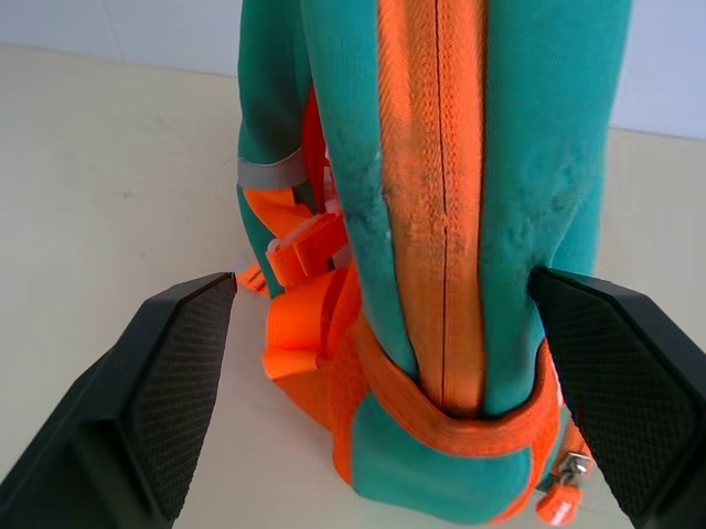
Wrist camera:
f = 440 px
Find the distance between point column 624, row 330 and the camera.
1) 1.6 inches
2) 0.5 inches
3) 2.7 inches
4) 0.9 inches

3) 2.7 inches

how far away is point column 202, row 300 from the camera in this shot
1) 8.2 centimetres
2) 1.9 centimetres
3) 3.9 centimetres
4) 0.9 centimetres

1) 8.2 centimetres

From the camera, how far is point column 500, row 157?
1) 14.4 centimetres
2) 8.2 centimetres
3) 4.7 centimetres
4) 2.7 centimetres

2) 8.2 centimetres

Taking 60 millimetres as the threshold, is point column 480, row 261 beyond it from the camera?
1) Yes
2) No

1) Yes

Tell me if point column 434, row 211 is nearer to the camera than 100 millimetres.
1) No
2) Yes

2) Yes

